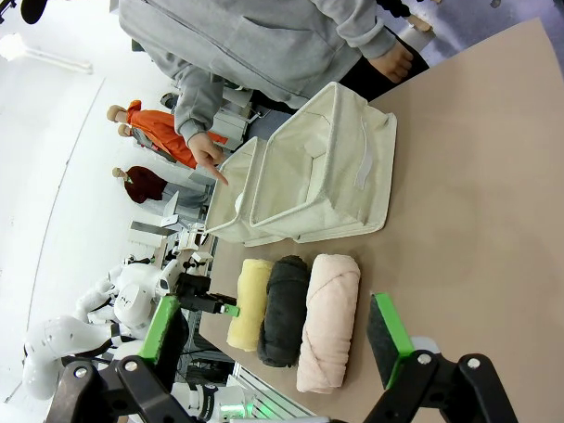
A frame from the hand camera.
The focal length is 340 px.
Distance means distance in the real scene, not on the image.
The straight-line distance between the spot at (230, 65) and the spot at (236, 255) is 586 millimeters.
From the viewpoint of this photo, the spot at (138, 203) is 4661 millimeters away.
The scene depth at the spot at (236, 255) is 1064 millimeters.
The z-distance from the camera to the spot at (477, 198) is 370 millimeters.
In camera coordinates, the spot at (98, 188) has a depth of 4342 millimeters.
